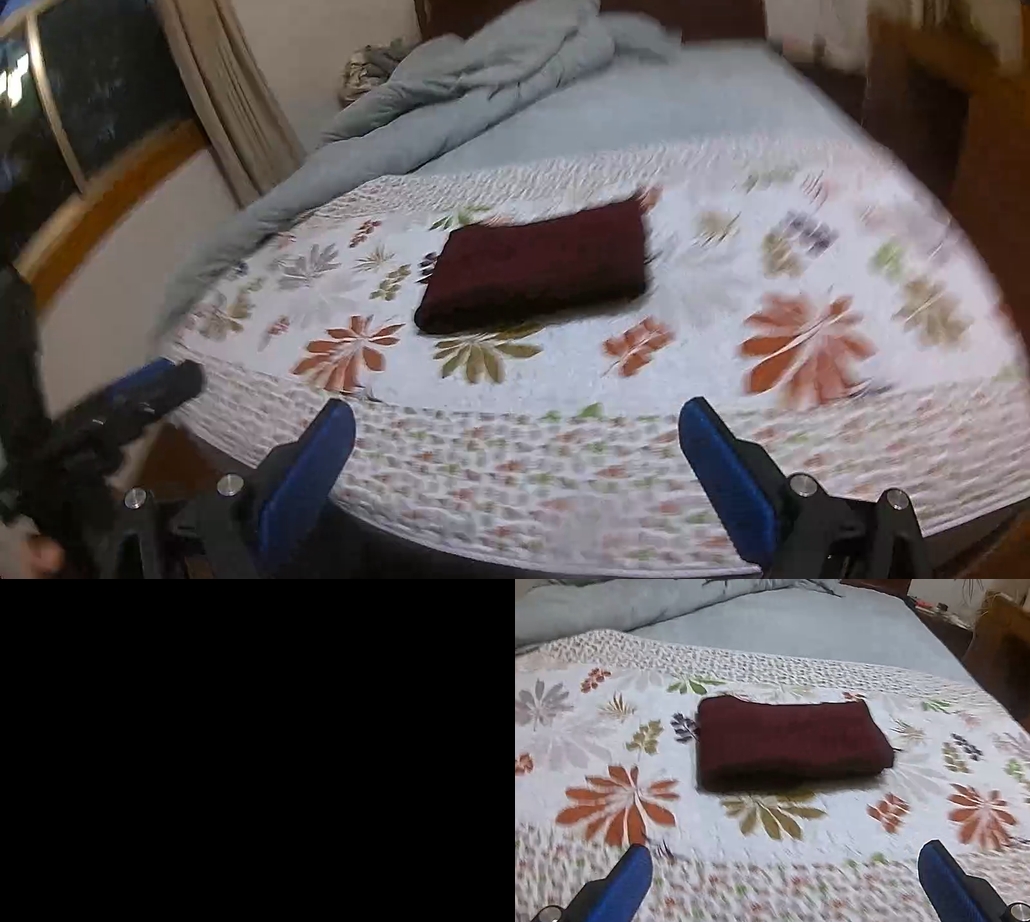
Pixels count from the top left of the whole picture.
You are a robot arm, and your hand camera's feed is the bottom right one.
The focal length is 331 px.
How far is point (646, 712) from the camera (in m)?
0.595
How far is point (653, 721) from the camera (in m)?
0.576
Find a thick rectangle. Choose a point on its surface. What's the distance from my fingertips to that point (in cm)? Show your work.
Where the fingertips would meet: at (785, 835), depth ≈ 13.1 cm
Thick rectangle: at (791, 745), depth ≈ 53.7 cm
Ahead = object depth − fingertip depth = 53.7 − 13.1 = 40.6 cm
Right of the fingertips ≈ 1.1 cm
Down from the fingertips ≈ -4.0 cm
Straight-line distance = √(ahead² + right² + down²) = √(40.6² + 1.1² + (-4.0)²) = 40.8 cm
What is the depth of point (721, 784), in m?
0.489
